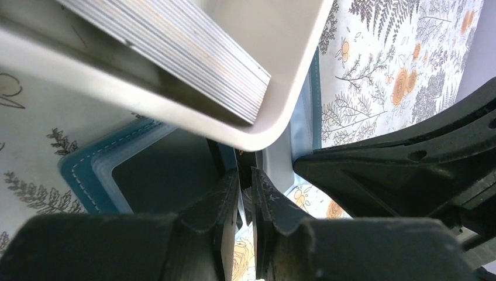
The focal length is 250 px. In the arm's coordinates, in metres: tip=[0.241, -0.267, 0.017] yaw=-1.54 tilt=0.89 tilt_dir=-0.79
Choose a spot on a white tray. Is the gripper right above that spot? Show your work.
White tray: at (274, 26)
Where the gripper would land: (233, 169)
Gap right in the picture ≈ -0.018 m (measured in the arm's xy plane; from this camera angle, the point appears right of the landing spot)
Gap up in the picture ≈ 0.076 m
Picture right, in the arm's axes = (cos(yaw), sin(yaw)) = (cos(-1.54), sin(-1.54)) = (0.031, -1.000)
Picture up, in the arm's axes = (-sin(yaw), cos(yaw)) = (1.000, 0.031)
Move = gap right · picture right + gap up · picture up = -0.018 · (0.031, -1.000) + 0.076 · (1.000, 0.031) = (0.075, 0.020) m
Target = tip + move = (0.241, -0.267) + (0.075, 0.020) = (0.316, -0.247) m
Length of the move = √(0.075² + 0.020²) = 0.078 m
Lined up (within 0.02 m)? 0.078 ≥ 0.02, so no
